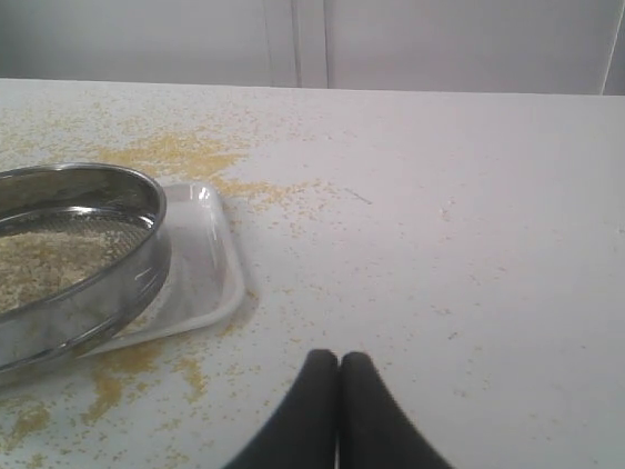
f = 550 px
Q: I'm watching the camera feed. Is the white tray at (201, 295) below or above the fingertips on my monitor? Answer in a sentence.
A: In the photo, the white tray at (201, 295) is above the fingertips.
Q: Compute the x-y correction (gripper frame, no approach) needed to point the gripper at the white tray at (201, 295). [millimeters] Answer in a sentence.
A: Move the gripper 95 millimeters to the left and 98 millimeters down.
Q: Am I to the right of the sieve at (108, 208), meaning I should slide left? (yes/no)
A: yes
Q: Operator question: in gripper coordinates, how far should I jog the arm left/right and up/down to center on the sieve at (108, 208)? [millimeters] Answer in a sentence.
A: Move the gripper 185 millimeters to the left and 58 millimeters down.
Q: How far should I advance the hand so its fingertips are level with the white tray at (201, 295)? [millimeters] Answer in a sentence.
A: The along-axis distance from the fingertips to the white tray at (201, 295) works out to 252 millimeters.
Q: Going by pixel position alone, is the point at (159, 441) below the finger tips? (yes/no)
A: Yes.
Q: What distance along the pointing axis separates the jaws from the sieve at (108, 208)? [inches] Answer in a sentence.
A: Projected onto the approach axis, the distance from the fingertips to the sieve at (108, 208) comes to 13.1 inches.
